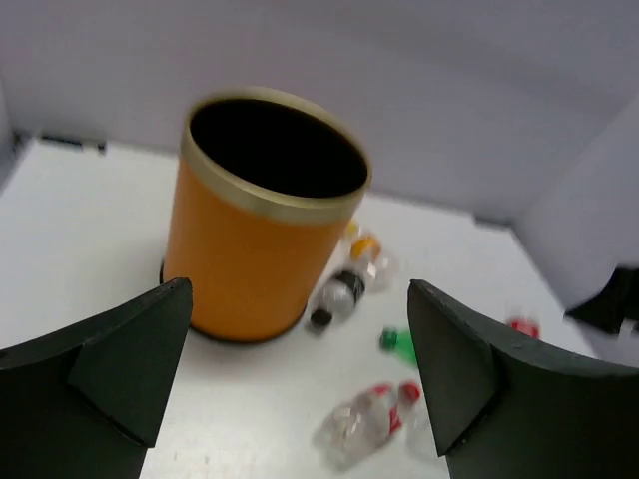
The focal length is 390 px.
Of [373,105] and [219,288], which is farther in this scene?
[373,105]

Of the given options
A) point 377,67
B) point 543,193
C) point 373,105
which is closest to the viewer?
point 377,67

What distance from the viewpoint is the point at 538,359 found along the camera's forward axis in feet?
0.24

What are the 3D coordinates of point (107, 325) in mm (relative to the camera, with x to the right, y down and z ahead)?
(-50, 20, 95)

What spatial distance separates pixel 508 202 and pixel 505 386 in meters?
1.08

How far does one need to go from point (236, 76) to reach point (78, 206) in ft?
1.13

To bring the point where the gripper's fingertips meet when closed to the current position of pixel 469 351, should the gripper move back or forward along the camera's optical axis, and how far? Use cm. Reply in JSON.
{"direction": "back", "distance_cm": 6.2}

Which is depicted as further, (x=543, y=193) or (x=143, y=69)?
(x=543, y=193)

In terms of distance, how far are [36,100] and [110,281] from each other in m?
0.38

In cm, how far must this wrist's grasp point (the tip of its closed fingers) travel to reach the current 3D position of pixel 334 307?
46.7

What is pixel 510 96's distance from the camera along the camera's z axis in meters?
0.80

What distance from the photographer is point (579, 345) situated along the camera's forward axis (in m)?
0.81

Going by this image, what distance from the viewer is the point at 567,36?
0.73 metres

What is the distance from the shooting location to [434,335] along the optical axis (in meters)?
0.11

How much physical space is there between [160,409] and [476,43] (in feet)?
2.64

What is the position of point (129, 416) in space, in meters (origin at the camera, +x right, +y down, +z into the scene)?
(-0.047, 0.045, 0.100)

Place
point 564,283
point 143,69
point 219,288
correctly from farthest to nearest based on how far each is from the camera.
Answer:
point 564,283 → point 143,69 → point 219,288

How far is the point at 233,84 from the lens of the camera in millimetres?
706

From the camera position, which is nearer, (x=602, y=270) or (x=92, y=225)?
(x=92, y=225)

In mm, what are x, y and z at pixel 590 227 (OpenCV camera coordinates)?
(643, -38, 894)

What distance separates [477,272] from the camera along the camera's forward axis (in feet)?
2.83

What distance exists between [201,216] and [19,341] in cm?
27.5

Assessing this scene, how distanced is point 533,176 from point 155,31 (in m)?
0.90

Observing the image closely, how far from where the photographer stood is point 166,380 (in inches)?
4.90

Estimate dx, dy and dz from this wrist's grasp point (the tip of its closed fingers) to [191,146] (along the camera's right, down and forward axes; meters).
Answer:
(-0.113, -0.112, 0.235)

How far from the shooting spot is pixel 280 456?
46.5cm

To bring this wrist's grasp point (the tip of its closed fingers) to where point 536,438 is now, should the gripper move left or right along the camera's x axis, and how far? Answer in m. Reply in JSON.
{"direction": "right", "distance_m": 0.042}
